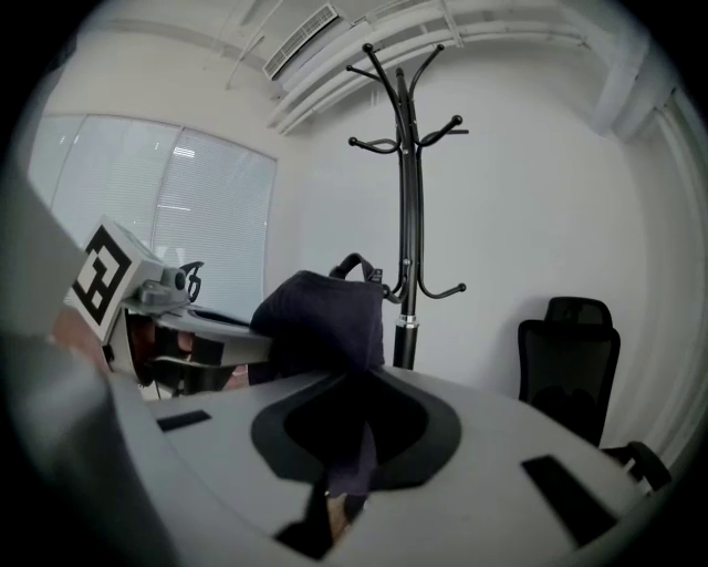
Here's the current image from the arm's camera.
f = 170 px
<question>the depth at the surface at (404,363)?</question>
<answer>It's about 33.5 cm away.</answer>
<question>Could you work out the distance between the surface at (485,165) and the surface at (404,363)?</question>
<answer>The distance is about 107.7 cm.</answer>
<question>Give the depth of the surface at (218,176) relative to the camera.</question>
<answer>117.6 cm from the camera.</answer>
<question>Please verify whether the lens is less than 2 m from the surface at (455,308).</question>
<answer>yes</answer>
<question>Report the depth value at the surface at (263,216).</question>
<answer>Roughly 155.5 cm from the viewpoint.</answer>
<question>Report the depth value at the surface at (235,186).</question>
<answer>That's 131.1 cm.</answer>
